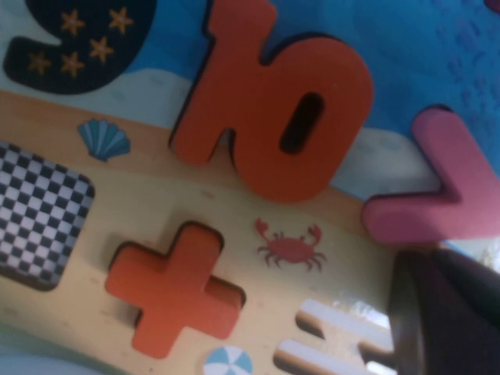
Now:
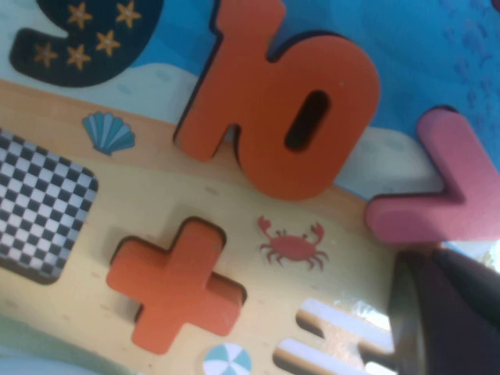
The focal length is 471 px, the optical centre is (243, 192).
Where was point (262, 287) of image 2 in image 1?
[261, 289]
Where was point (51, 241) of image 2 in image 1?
[49, 247]
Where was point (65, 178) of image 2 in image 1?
[61, 185]
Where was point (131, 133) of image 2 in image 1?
[126, 139]
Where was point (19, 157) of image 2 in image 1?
[15, 165]
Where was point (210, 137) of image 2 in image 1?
[205, 142]
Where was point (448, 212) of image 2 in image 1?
[445, 211]
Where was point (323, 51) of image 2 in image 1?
[315, 54]
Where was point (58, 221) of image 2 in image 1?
[56, 228]
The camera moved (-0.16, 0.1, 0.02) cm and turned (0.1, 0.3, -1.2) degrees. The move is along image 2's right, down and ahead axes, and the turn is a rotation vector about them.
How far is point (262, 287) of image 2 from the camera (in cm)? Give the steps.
Match in image 1: (261, 289)
Lens distortion: small
Corrected for the turn = (261, 289) rotated by (-0.1, -0.3, 1.2) degrees = (256, 290)
Parallax in x = 256 - 262 = -6 px, too small to triangulate
Estimated depth ≈ 13.1 cm
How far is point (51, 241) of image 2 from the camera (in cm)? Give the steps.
Match in image 1: (49, 247)
Lens distortion: small
Corrected for the turn = (49, 247) rotated by (-0.1, -0.3, 1.2) degrees = (45, 244)
Parallax in x = 45 - 51 = -6 px, too small to triangulate
Estimated depth ≈ 13.1 cm
